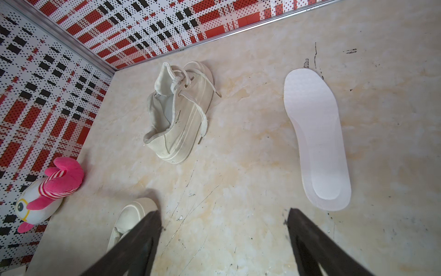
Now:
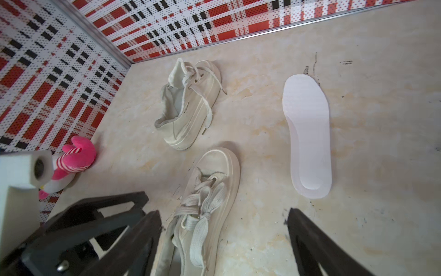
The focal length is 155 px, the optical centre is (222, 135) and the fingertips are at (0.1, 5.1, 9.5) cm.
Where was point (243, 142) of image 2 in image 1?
[244, 149]
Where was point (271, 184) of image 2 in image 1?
[281, 195]
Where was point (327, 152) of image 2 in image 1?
[341, 154]
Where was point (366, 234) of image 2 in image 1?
[397, 247]
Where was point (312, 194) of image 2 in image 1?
[330, 205]
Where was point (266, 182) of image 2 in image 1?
[275, 194]
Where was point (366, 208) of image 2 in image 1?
[394, 218]
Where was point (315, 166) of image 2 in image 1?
[329, 171]
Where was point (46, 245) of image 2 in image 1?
out of view
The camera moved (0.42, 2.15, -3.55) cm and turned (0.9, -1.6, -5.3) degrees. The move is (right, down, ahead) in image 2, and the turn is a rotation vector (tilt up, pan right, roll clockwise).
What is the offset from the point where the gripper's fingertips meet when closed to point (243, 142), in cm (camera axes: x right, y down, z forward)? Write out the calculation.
Same point in image 1: (244, 149)
Lens distortion: small
Without the rotation = (244, 149) rotated by (-0.9, 1.6, 5.3) degrees = (247, 154)
Disparity in y = 154 - 142 = 12 px
Pixels from centre = 154 - 135 = 19 px
Depth = (focal length * move down - pixels from centre * move ahead) / disparity = (155 * 2.15 - 19 * (-3.55)) / 12 = (333.25 - (-67.45)) / 12 = 400.7 / 12 = 33.4 cm
Right of the camera: about 4.6 cm
Down from the camera: about 1.3 cm
From the fingertips = (right, down, depth) - fingertips = (4.6, 1.3, 33.4) - (0.1, 5.1, 9.5) = (4.5, -3.8, 23.9) cm
If I closed now, would that point be between the fingertips? no
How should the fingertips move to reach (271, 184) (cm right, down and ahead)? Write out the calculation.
Same point in image 1: (281, 195)
Lens distortion: small
Without the rotation = (281, 195) rotated by (-0.9, 1.6, 5.3) degrees = (280, 204)
Disparity in y = 204 - 184 = 20 px
Pixels from centre = 204 - 135 = 69 px
Depth = (focal length * move down - pixels from centre * move ahead) / disparity = (155 * 2.15 - 69 * (-3.55)) / 20 = (333.25 - (-244.95)) / 20 = 578.2 / 20 = 28.9 cm
Right of the camera: about 9.2 cm
Down from the camera: about 8.4 cm
From the fingertips = (right, down, depth) - fingertips = (9.2, 8.4, 28.9) - (0.1, 5.1, 9.5) = (9.1, 3.3, 19.4) cm
If I closed now, would that point be between the fingertips? no
